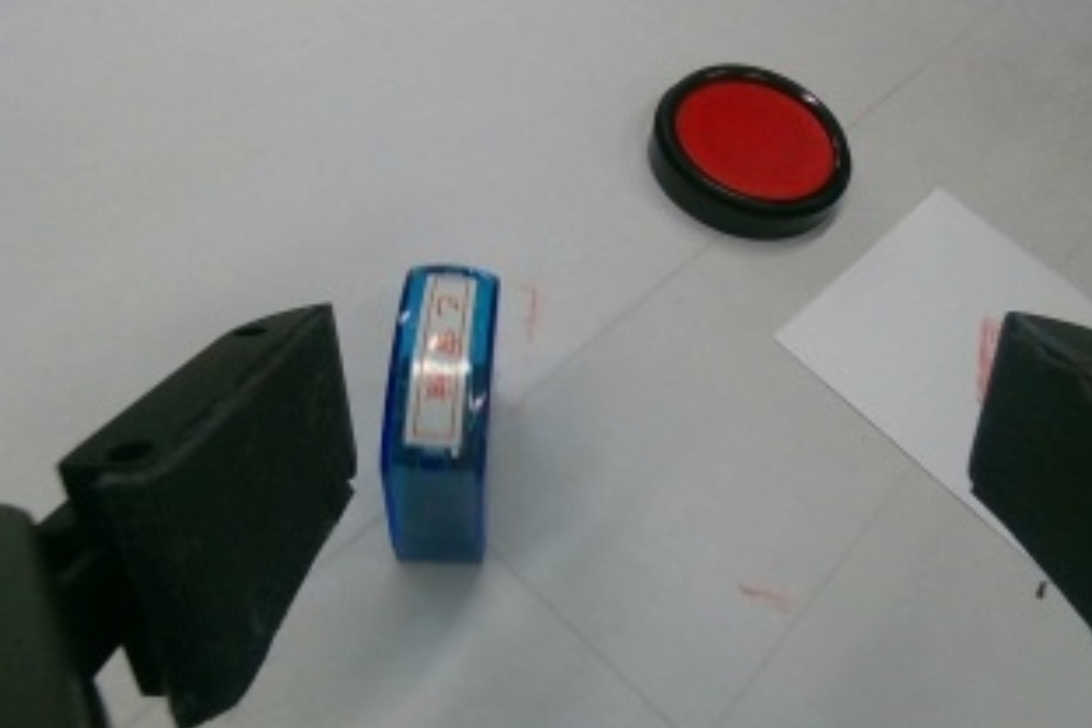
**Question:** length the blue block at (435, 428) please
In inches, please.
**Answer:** About 2.6 in.

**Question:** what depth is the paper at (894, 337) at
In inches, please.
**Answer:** About 9.4 in.

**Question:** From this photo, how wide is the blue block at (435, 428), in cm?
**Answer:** About 1.9 cm.

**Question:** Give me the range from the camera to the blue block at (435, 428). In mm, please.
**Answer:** About 145 mm.

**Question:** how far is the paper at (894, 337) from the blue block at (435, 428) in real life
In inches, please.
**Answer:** About 6.2 in.

